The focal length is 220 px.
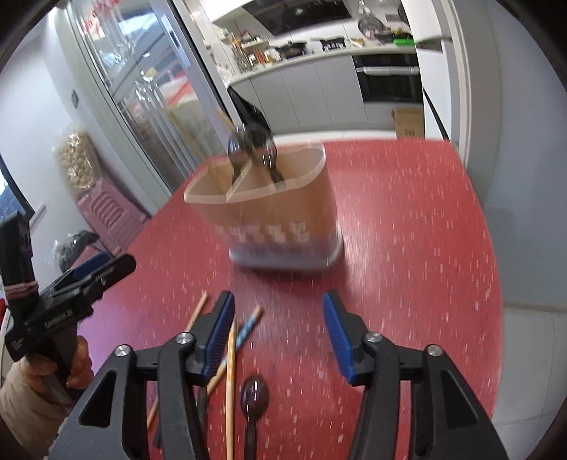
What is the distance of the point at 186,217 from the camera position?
45.8 cm

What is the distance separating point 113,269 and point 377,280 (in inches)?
10.28

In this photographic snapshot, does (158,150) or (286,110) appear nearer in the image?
(158,150)

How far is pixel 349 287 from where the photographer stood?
8.75 inches

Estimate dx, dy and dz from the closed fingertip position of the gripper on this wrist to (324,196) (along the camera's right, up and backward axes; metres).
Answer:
(0.037, 0.074, -0.044)

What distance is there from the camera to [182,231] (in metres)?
0.424

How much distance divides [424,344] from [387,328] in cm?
4.2

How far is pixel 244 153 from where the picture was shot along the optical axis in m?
0.228

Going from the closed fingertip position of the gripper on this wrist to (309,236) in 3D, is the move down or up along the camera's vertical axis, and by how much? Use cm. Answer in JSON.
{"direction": "up", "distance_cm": 4.1}

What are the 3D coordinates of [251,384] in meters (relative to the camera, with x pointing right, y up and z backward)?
(-0.027, -0.141, -0.181)

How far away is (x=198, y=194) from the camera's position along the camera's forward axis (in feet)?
0.755

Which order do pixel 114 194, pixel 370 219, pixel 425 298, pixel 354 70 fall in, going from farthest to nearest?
pixel 354 70, pixel 114 194, pixel 370 219, pixel 425 298

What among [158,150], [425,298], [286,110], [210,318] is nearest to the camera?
[210,318]

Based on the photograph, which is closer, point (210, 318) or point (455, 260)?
point (210, 318)

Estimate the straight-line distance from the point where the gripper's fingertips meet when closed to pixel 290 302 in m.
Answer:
0.113

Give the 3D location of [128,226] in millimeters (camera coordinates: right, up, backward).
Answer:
(-1043, 107, -1261)

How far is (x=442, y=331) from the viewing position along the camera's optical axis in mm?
150

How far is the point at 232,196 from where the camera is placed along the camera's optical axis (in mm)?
188

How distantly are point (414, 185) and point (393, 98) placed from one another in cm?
162.4

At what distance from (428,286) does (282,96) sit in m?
2.129

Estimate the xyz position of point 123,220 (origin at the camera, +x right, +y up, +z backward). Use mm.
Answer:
(-1066, 150, -1226)

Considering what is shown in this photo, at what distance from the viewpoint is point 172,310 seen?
11.24 inches

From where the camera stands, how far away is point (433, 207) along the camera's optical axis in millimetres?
247

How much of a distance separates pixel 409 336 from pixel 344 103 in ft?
6.379

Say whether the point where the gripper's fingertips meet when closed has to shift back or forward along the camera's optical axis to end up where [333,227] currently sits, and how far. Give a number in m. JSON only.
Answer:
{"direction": "forward", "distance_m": 0.077}

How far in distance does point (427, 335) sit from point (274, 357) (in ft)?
0.499

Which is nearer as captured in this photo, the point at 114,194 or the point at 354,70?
the point at 114,194
